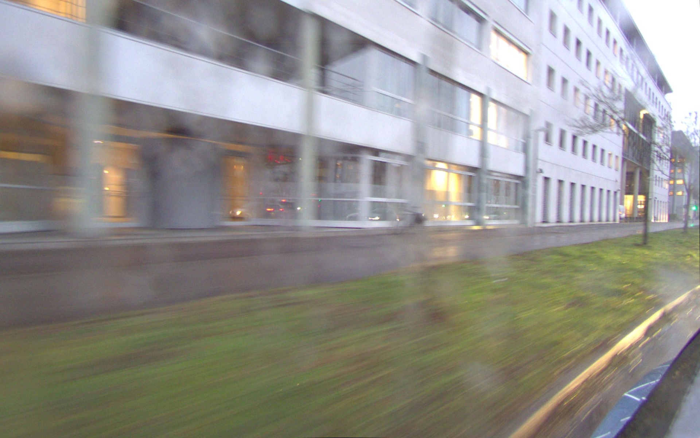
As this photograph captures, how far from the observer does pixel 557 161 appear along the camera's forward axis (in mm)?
24489

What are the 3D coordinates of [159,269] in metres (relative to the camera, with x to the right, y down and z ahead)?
(-2.72, 0.76, 5.30)

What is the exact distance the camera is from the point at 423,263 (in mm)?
6327

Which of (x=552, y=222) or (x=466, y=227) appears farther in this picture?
(x=552, y=222)

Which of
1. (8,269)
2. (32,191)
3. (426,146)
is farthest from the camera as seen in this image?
(426,146)

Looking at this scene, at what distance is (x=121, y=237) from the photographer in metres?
7.56

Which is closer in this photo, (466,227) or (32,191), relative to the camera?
(32,191)

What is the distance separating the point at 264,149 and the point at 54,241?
9.30 meters

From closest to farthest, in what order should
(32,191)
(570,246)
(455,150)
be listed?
(32,191) < (570,246) < (455,150)

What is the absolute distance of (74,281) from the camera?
4.46 meters

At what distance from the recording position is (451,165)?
16.5 m

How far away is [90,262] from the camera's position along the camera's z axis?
5.54 meters

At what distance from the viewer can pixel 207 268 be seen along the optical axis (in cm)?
544

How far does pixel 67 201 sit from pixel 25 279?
16.4 ft

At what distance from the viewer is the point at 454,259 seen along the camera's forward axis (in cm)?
691

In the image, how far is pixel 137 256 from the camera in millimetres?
6298

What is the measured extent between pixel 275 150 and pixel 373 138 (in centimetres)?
522

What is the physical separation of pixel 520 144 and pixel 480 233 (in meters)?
9.21

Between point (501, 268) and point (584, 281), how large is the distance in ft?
4.55

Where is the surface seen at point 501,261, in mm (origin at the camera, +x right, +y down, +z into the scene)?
(3149, 912, 7321)

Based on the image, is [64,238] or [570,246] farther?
[570,246]

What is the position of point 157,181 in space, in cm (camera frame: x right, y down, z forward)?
(-534, -91, 1030)

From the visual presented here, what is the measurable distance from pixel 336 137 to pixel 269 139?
2.33 m
